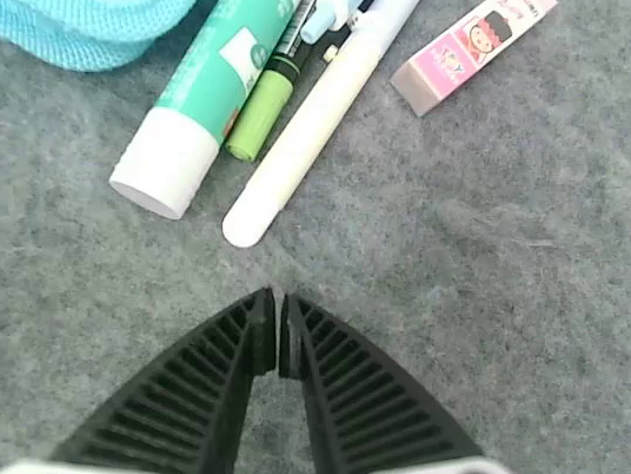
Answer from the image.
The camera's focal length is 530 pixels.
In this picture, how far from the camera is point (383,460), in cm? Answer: 8.0 cm.
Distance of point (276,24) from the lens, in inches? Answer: 5.8 in.
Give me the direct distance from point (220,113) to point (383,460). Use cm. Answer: 9.4 cm.
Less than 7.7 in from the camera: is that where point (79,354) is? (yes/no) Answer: Yes.
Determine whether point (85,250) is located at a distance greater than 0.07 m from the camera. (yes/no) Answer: Yes.
